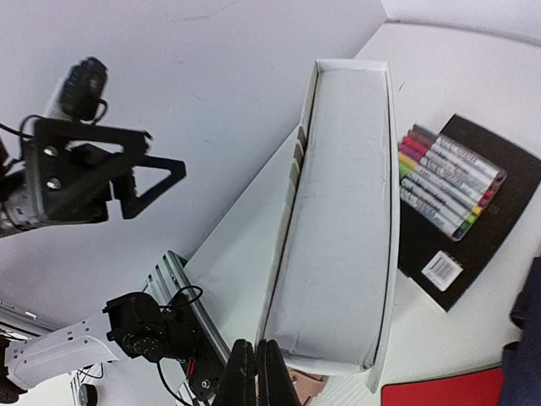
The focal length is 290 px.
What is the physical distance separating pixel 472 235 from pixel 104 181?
0.342m

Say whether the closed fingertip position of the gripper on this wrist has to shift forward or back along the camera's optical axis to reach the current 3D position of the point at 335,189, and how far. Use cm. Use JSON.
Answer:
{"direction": "forward", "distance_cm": 4.8}

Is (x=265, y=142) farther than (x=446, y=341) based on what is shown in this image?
Yes

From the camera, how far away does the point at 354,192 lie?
0.453 feet

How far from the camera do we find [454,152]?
0.982 feet

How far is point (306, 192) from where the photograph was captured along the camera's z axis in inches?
5.70

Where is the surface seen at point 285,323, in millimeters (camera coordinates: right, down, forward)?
(9, 50, 114)

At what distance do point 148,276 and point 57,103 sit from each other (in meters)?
0.463

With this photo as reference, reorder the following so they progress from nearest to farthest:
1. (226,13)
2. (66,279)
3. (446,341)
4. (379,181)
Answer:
(379,181) → (446,341) → (226,13) → (66,279)

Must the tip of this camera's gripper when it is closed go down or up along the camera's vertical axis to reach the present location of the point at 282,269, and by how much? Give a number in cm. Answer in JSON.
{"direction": "up", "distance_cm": 2.2}

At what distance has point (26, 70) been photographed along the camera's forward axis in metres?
0.287

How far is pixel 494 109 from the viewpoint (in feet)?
1.030

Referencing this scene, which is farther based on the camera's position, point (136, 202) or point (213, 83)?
point (213, 83)

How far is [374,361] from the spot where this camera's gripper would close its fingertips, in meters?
0.042

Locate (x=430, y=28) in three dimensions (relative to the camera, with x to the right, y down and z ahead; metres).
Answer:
(0.344, -0.362, 0.459)

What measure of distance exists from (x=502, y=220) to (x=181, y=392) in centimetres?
52.4

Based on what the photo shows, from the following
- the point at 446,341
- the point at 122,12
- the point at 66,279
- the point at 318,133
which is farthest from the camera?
the point at 66,279

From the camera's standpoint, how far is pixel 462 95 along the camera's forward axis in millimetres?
357

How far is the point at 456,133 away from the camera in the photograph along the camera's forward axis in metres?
0.321

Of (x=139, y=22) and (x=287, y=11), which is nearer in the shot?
(x=139, y=22)

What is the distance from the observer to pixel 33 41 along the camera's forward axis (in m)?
0.273

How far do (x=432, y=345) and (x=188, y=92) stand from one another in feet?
1.602

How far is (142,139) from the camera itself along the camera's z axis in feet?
0.529

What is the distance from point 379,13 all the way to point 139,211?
2.245 ft

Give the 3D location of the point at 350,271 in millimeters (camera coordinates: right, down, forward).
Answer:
(37, 29, 119)

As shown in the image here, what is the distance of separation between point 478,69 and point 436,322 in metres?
0.397

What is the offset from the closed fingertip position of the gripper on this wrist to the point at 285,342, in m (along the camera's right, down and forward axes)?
(0.006, 0.006, 0.016)
